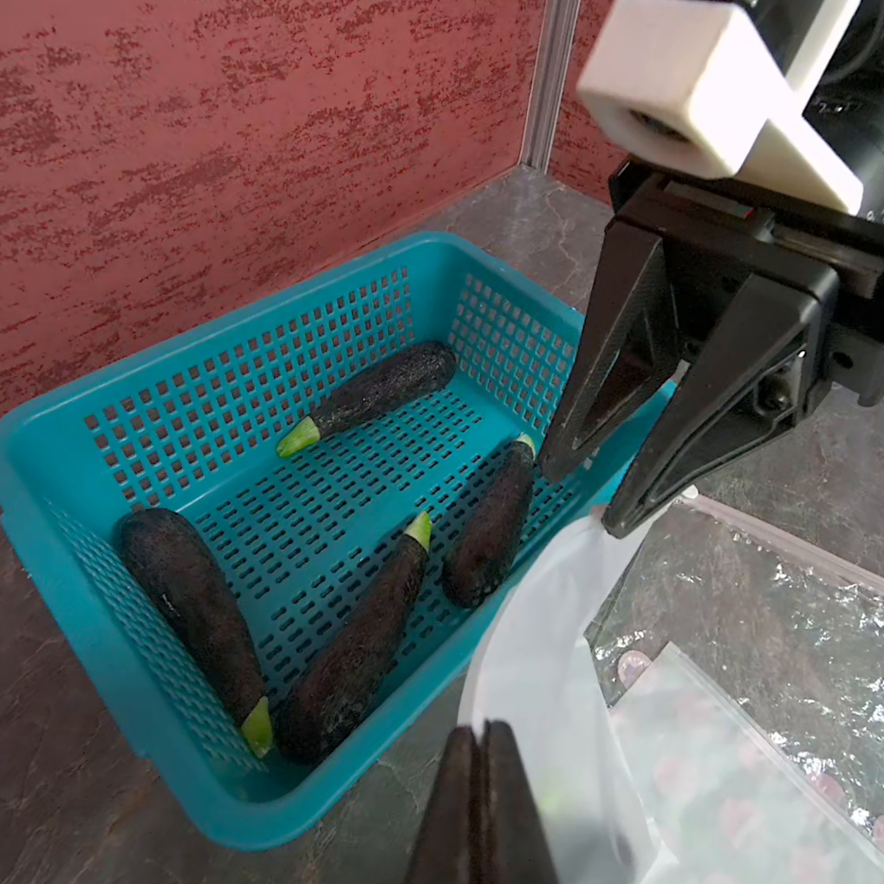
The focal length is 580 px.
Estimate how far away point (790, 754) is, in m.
0.359
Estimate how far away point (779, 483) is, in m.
0.505
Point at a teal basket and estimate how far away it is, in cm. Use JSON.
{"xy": [159, 432], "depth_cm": 37.7}
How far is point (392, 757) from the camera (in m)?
0.330
